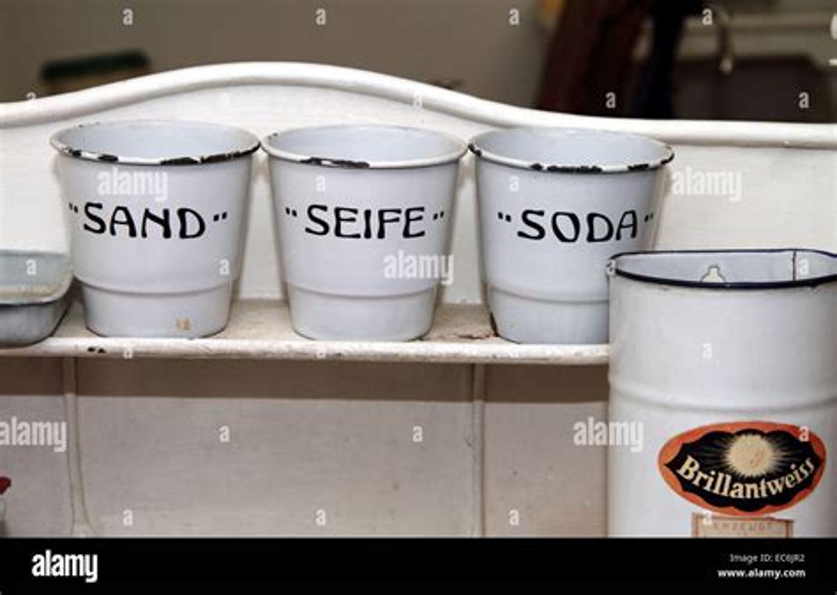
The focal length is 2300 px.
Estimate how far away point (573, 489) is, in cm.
130.9
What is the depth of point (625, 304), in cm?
115.6
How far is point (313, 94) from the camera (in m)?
1.250
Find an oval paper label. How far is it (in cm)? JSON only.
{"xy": [744, 466], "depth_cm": 114.6}
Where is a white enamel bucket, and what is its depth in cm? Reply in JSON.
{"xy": [560, 225], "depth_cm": 116.4}
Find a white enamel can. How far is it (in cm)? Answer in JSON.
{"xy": [156, 223], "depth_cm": 115.7}
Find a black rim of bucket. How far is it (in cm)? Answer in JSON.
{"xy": [154, 159], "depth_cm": 114.4}
